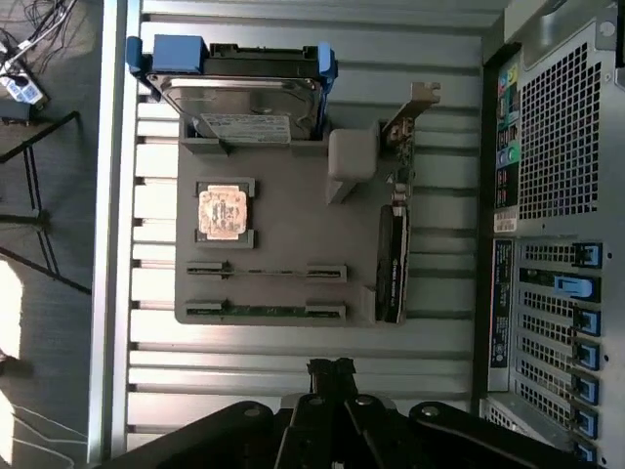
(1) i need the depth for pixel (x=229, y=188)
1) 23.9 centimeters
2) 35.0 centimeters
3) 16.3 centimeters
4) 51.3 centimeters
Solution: 2
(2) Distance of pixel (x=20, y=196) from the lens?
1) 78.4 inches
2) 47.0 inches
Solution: 2
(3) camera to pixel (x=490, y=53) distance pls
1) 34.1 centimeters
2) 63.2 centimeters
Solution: 1
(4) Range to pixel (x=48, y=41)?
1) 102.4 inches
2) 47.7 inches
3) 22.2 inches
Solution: 2
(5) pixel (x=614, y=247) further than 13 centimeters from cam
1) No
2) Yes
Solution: 2
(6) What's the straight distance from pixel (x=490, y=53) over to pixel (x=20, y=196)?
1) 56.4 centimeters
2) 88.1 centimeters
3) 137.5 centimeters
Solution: 3
